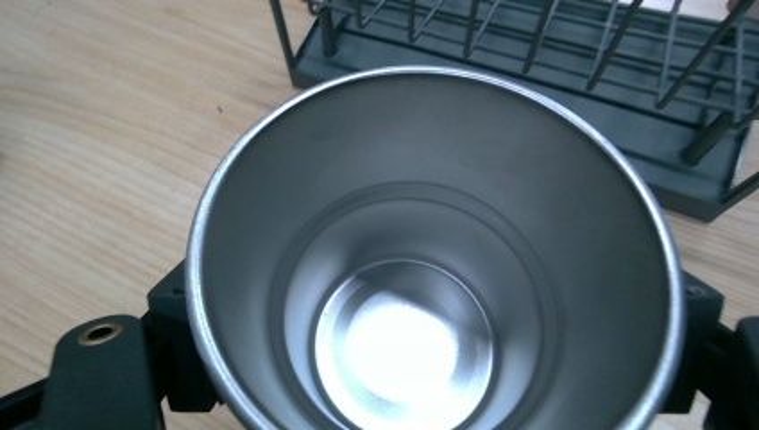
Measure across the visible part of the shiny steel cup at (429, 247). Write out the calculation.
Physical span ~ 6.8 cm
Edge pixels: (188, 247), (674, 249)
Span in the image = sqrt((674 - 188)**2 + (249 - 247)**2) = 486 px
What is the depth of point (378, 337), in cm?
10.8
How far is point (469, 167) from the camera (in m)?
0.085
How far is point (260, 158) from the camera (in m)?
0.070
